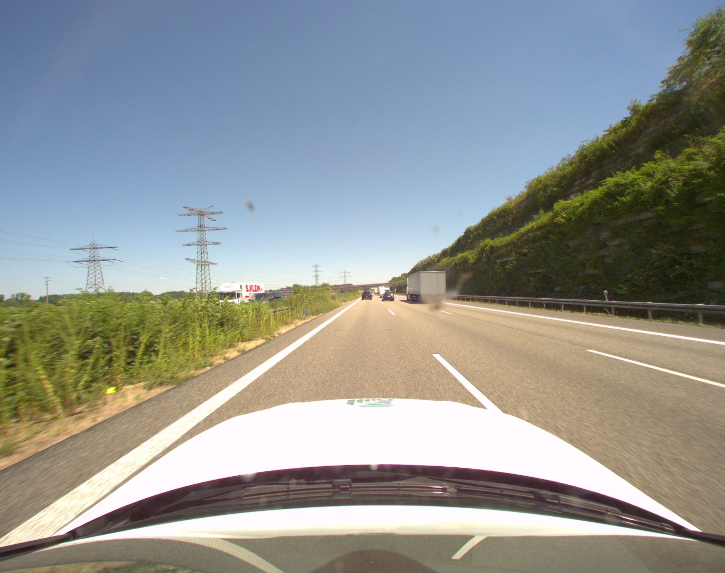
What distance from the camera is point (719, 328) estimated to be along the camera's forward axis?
9.78 m

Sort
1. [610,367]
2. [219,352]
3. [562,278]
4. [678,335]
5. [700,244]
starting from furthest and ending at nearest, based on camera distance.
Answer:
[562,278], [700,244], [678,335], [219,352], [610,367]

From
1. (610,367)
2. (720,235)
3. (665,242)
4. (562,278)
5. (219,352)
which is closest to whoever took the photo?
(610,367)

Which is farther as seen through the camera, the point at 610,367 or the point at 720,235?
the point at 720,235

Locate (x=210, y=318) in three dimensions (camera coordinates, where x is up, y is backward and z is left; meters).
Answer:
(-0.92, -8.47, 4.45)

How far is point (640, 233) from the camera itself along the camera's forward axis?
1700cm

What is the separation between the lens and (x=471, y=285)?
141 feet

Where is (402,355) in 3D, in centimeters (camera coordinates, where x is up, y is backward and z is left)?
(-163, -686, -96)

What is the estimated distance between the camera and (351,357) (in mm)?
6673

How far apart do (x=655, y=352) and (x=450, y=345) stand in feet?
14.9

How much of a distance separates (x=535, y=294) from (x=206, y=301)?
2591 cm

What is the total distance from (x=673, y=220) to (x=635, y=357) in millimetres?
14521

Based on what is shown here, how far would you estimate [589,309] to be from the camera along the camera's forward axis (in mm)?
19036

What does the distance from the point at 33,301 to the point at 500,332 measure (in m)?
11.6

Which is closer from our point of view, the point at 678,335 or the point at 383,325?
the point at 678,335

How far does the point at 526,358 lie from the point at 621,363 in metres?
1.66

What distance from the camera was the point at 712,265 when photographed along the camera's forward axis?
506 inches

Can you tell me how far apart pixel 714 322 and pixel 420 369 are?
15089mm

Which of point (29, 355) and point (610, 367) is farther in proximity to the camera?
point (610, 367)

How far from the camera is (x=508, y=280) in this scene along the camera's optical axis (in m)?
32.0

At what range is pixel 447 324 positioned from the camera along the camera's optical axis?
1292 centimetres

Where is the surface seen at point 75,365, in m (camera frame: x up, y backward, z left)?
(-1.09, -4.07, 4.02)

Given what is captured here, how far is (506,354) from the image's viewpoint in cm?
672
